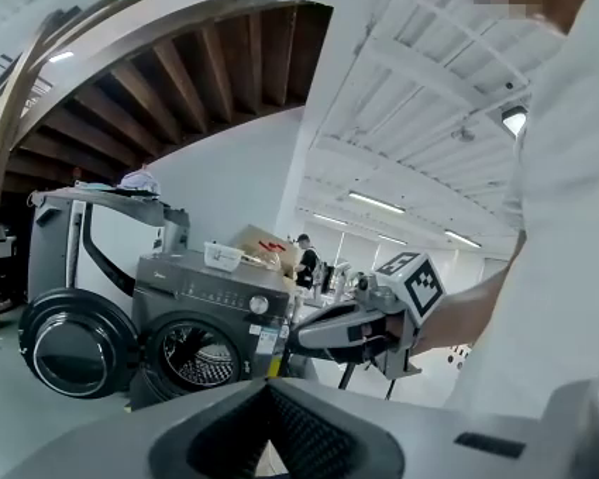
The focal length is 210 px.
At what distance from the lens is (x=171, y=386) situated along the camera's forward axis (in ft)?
2.166

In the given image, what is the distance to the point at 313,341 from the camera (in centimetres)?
22.7

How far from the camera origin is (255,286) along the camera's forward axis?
709 millimetres

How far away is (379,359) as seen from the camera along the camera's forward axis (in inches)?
9.57

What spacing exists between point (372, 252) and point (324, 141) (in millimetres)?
3477

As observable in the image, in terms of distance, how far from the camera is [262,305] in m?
0.704

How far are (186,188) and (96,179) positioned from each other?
3.333 ft

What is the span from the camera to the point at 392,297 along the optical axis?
9.33 inches

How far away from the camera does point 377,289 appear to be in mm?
263

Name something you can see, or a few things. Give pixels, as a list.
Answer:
- wooden stair (202, 73)

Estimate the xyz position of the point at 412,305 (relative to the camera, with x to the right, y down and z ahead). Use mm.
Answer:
(131, 71, 228)

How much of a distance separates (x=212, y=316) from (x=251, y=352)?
0.205 metres

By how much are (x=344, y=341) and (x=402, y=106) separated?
2.398 meters

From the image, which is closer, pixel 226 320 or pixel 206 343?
pixel 226 320

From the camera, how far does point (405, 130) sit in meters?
2.262

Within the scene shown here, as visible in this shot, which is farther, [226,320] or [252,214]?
[252,214]

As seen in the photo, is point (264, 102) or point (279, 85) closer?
point (279, 85)

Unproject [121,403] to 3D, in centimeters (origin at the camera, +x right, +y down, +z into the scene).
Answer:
(-90.8, 84.8, 66.7)
